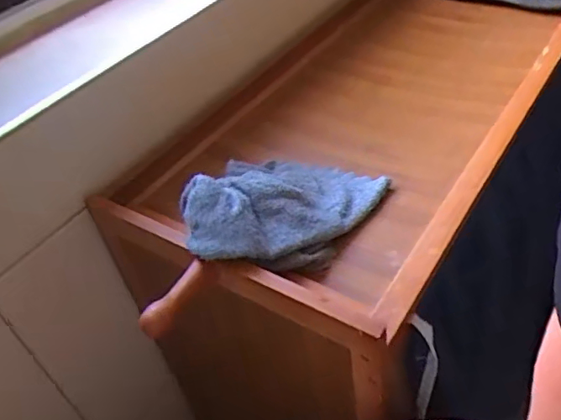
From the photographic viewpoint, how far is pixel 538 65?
23.69 inches

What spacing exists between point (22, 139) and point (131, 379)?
0.419 metres

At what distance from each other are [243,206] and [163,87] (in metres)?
0.202

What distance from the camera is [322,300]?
0.366 metres

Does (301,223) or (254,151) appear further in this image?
(254,151)

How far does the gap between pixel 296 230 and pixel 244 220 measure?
4.6 centimetres

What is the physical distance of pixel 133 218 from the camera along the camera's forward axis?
454 mm

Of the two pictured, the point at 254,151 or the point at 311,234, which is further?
the point at 254,151

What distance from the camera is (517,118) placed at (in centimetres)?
54.1

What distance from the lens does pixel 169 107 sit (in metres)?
0.575

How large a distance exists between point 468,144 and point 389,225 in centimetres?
13.4

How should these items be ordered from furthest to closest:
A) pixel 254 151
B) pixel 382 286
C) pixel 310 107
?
pixel 310 107 > pixel 254 151 > pixel 382 286

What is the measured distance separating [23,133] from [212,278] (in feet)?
0.656

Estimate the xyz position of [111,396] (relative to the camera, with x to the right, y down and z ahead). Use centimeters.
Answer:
(-23.1, 25.4, 74.4)

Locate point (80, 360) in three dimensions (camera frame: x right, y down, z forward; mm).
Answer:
(-260, 196, 708)

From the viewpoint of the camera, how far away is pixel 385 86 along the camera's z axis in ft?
2.049

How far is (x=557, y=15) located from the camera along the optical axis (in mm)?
681

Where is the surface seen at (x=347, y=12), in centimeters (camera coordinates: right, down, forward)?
(9.0, -26.7, 73.5)

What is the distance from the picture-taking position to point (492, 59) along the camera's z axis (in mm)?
649

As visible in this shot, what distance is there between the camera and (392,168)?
20.17 inches

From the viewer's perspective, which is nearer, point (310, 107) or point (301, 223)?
point (301, 223)

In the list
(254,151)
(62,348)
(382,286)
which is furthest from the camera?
(62,348)

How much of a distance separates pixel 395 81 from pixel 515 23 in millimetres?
200
